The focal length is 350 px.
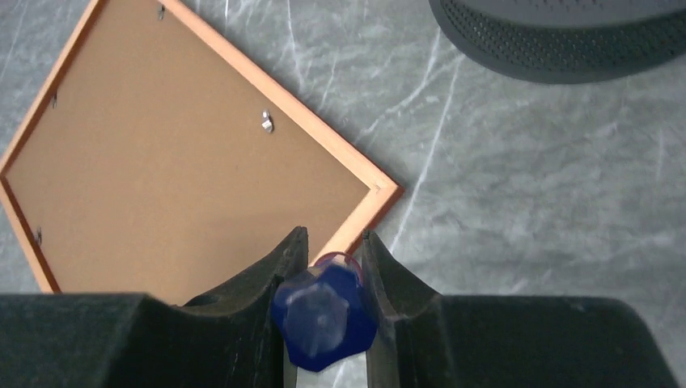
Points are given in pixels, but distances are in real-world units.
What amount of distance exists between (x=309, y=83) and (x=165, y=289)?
0.765 ft

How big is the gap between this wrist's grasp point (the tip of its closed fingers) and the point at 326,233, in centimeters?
11.5

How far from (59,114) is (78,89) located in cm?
4.5

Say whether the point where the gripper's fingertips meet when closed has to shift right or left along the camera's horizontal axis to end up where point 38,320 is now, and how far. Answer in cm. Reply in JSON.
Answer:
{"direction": "left", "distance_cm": 2.3}

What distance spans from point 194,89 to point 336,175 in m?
0.183

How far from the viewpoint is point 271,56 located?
1.023 feet

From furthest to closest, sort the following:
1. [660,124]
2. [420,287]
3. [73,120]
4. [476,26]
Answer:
1. [73,120]
2. [476,26]
3. [660,124]
4. [420,287]

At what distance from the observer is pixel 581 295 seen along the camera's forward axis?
0.199 meters

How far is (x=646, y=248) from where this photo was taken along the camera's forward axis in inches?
7.44

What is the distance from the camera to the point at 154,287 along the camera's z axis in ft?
1.097

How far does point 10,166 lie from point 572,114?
0.647 meters

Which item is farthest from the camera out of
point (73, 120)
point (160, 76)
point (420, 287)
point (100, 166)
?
point (73, 120)

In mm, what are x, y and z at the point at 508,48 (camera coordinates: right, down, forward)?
(104, -95, 228)

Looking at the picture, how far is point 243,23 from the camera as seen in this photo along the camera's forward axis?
1.083ft

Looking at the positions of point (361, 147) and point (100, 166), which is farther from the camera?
point (100, 166)

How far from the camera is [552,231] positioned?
0.208 meters

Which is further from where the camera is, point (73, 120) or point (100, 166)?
point (73, 120)

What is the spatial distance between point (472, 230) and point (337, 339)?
6.60 inches

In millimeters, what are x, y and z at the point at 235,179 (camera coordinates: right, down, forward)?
(-100, -12, 307)

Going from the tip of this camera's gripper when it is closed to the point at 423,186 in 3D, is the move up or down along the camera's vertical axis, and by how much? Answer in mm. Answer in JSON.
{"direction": "up", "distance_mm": 23}

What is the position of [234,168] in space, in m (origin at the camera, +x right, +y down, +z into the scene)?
(-0.101, -0.021, 0.309)

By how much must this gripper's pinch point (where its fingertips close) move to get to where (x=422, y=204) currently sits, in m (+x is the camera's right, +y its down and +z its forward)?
(0.056, -0.011, 0.092)

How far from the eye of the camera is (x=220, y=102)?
1.063 feet

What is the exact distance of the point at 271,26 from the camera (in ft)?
1.037

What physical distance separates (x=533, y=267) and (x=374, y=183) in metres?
0.112

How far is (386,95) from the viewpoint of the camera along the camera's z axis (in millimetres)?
262

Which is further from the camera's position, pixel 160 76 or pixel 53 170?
pixel 53 170
